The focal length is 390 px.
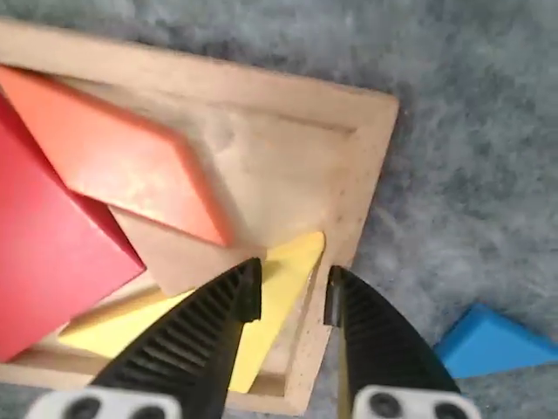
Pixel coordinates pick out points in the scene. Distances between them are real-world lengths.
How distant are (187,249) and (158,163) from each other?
3.3cm

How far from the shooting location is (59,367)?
6.06 inches

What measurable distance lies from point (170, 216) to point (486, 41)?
99mm

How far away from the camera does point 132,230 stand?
0.129m

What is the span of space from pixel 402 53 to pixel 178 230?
0.084 metres

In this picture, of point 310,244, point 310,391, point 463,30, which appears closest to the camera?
point 463,30

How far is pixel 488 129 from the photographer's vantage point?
0.111 meters

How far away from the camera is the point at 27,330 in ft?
0.467

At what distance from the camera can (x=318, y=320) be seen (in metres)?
0.135

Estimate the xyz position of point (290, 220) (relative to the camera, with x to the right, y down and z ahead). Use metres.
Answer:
(0.005, 0.005, 0.125)

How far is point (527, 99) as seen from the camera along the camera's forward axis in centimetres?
10.7

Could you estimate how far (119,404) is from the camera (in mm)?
72

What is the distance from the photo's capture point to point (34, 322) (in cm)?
14.1

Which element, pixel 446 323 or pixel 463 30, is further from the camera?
pixel 446 323

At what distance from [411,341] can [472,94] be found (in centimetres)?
6.7

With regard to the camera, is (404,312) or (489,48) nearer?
(489,48)

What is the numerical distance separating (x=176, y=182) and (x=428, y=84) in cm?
7.5

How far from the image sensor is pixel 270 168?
11.8cm

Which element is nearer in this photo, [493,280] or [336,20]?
[336,20]

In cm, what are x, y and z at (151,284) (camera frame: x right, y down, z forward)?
(-4.4, 2.8, 14.2)

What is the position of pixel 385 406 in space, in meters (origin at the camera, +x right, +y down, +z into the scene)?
(0.020, 0.037, 0.073)

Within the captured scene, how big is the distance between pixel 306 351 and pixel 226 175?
0.228ft

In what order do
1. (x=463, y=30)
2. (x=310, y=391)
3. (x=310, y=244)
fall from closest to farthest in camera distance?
(x=463, y=30), (x=310, y=244), (x=310, y=391)
